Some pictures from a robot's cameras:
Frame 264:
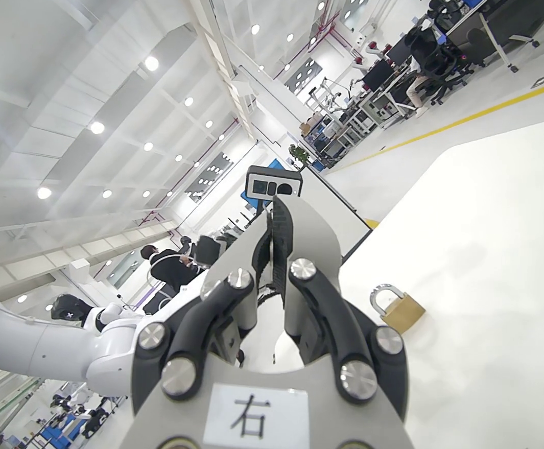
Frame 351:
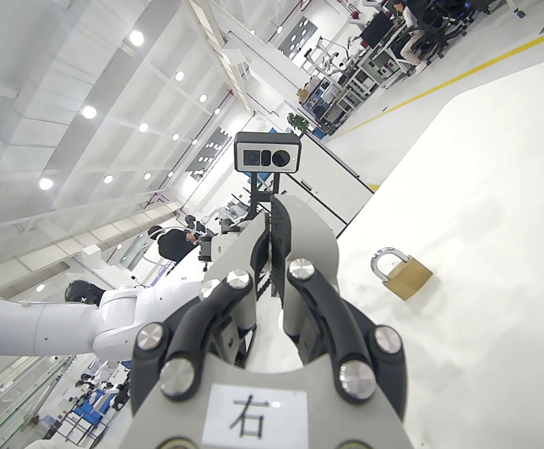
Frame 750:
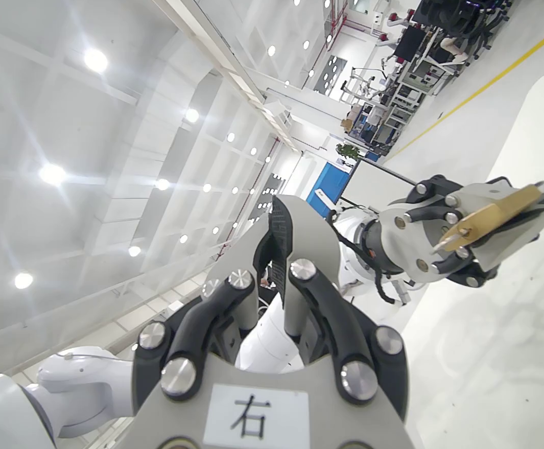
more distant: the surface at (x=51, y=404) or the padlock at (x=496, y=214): the surface at (x=51, y=404)
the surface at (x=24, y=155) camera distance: 8.6 ft
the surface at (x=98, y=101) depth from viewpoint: 9.9 ft
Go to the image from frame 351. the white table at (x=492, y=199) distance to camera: 0.8 ft
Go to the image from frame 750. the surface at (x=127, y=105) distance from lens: 11.1 ft
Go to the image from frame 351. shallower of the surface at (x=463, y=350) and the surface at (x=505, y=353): the surface at (x=505, y=353)
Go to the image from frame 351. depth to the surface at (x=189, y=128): 20.0 ft
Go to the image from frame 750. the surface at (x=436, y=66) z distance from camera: 12.6 ft
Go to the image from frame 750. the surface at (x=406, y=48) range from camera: 12.7 ft
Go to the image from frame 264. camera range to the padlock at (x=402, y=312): 1.0 ft
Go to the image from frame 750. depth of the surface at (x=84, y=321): 13.9 ft
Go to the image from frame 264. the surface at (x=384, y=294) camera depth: 1.2 ft
